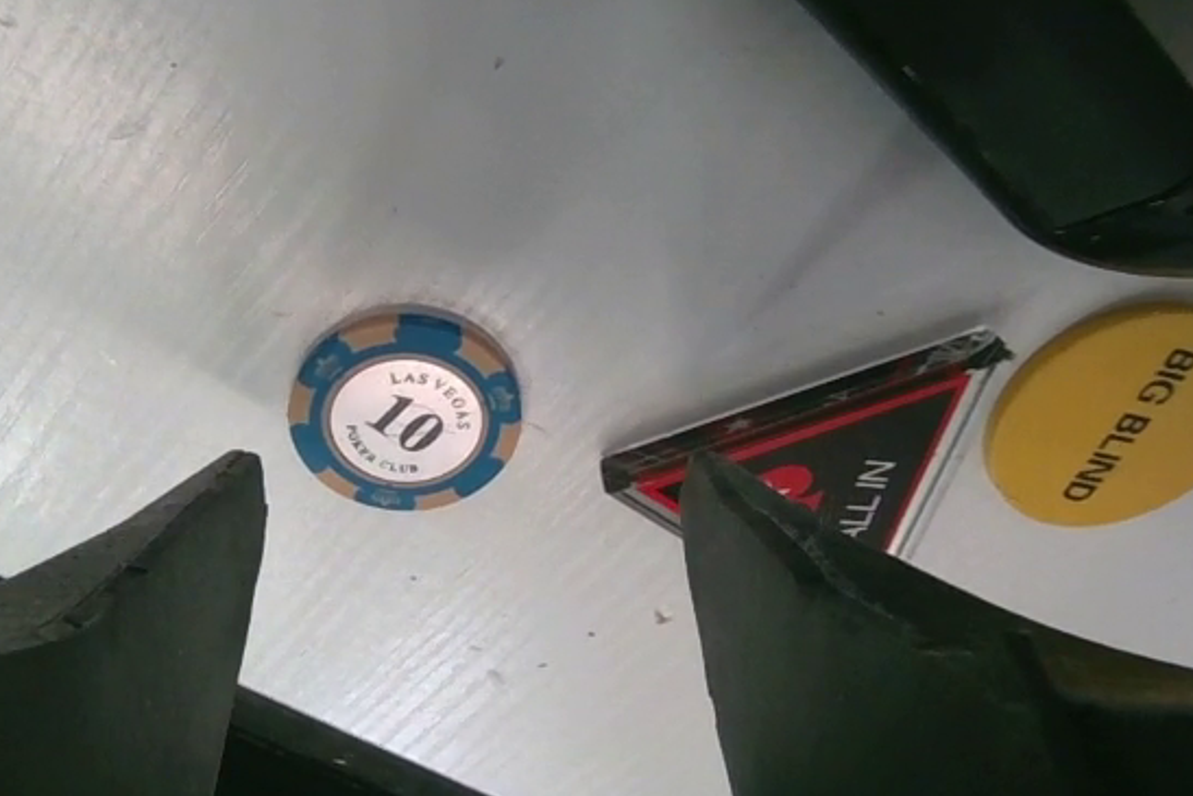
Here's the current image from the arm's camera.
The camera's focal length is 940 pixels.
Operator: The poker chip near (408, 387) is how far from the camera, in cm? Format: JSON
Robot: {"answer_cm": 16.0}
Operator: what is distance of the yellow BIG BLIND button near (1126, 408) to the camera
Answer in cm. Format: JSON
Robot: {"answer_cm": 16.6}
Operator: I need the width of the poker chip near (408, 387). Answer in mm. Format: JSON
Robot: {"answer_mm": 40}
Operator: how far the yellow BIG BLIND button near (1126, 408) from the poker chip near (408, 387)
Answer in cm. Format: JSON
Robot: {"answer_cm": 12.7}
